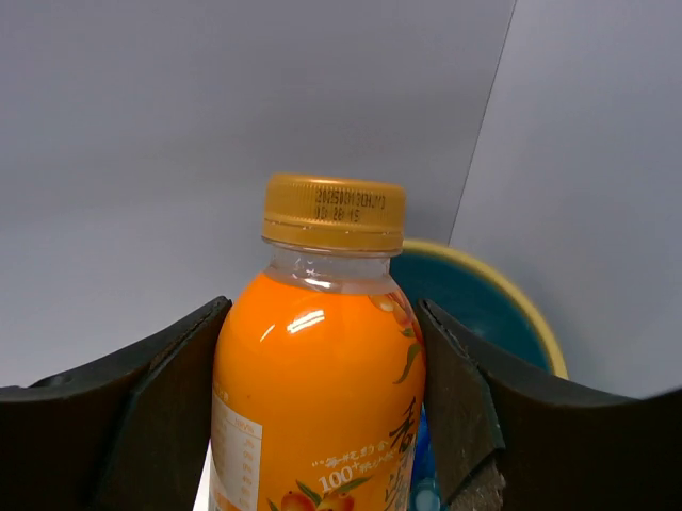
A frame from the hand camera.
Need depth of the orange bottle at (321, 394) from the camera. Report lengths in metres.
0.095 m

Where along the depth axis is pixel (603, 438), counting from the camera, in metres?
0.040 m

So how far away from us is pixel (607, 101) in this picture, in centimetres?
26.6 cm

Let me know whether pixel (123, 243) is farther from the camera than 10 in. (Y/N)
Y

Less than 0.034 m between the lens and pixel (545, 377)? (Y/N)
N

